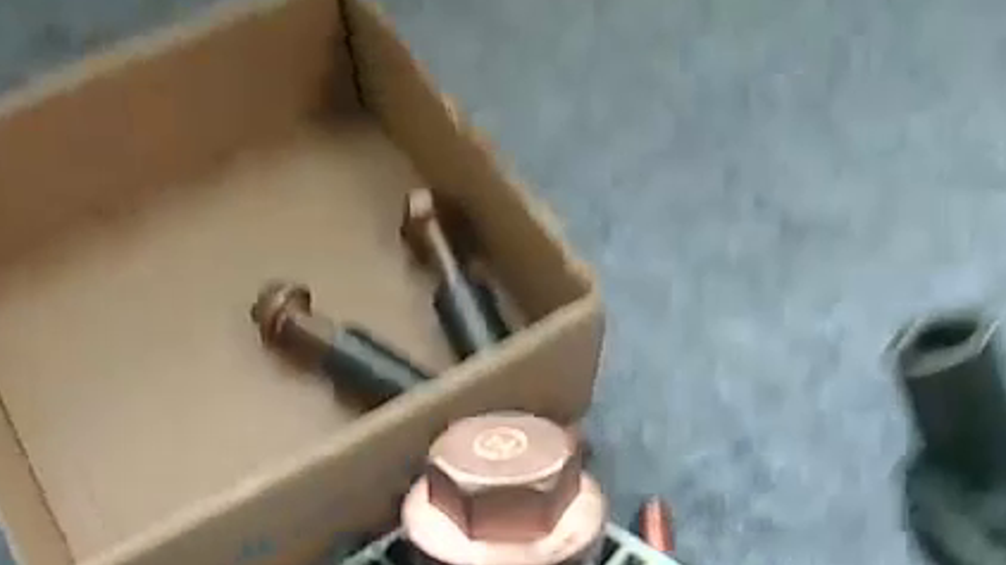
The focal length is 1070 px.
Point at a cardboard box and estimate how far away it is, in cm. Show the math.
Pixel: (87, 230)
Endpoints: (139, 42), (353, 531)
Apparent size = sqrt((353 - 139)^2 + (531 - 42)^2) = 534 px
Physical size: about 15.6 cm
Depth = focal length * physical size / apparent size = 1070 * 15.6 / 534 = 31.3 cm
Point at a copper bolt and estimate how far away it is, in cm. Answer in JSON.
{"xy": [506, 511], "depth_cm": 11.3}
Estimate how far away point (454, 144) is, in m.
0.32
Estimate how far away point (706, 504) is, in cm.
30.6
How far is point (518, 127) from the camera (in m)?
0.37
